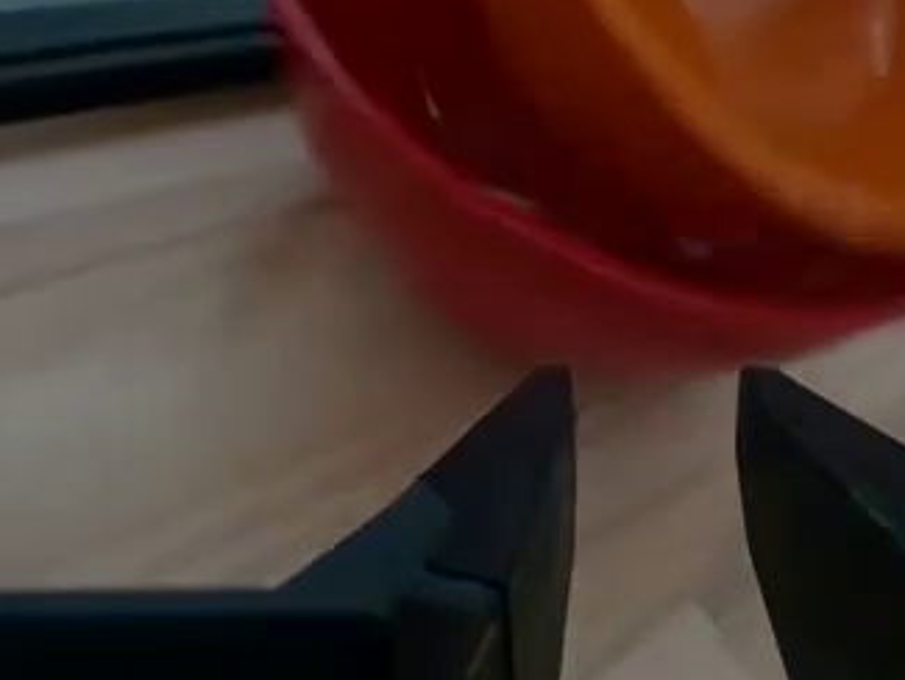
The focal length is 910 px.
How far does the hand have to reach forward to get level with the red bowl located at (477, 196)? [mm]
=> 109
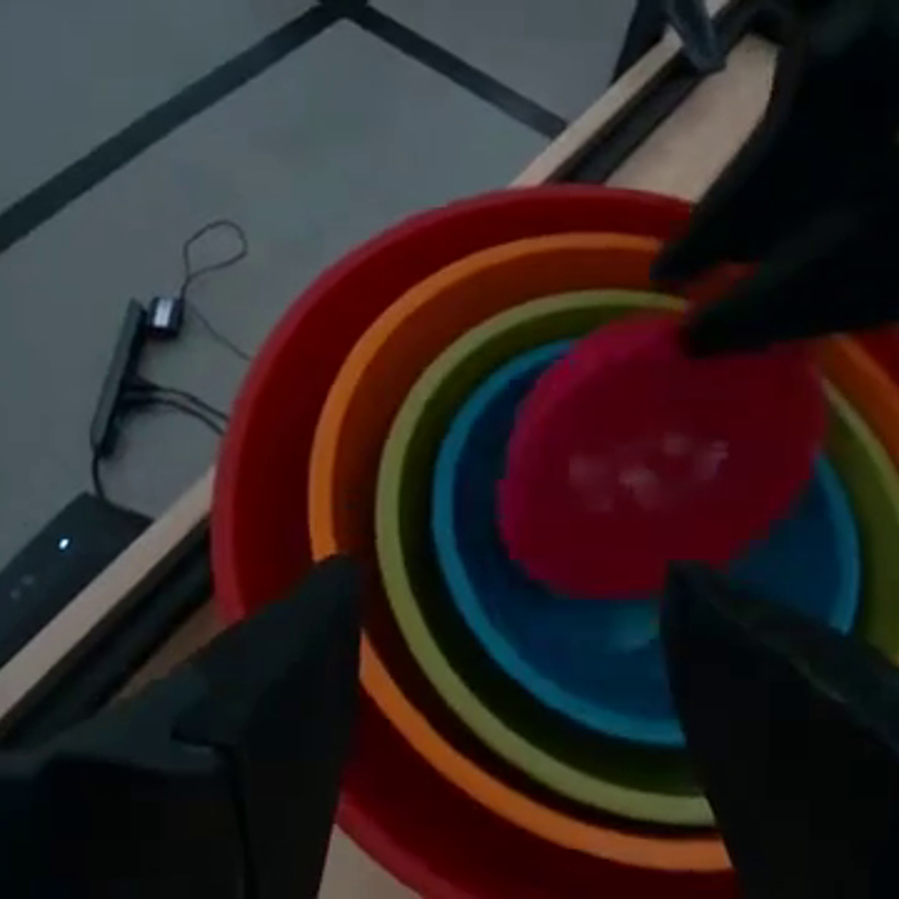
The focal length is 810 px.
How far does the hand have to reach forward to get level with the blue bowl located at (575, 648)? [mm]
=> 141
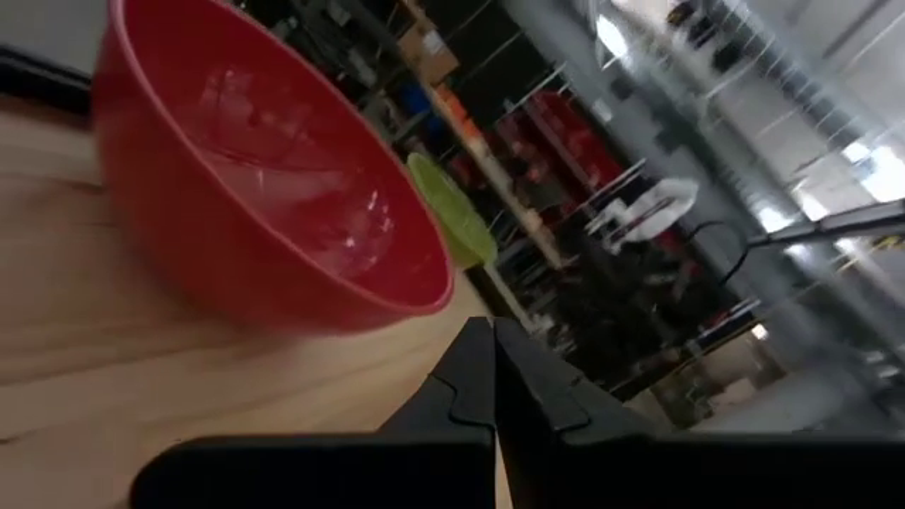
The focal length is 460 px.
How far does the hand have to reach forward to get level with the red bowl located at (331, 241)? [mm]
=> 253
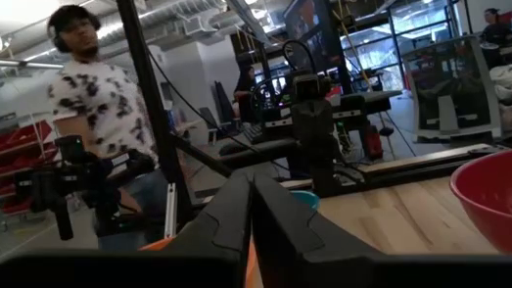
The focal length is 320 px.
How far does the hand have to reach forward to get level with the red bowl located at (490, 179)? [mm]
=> 222
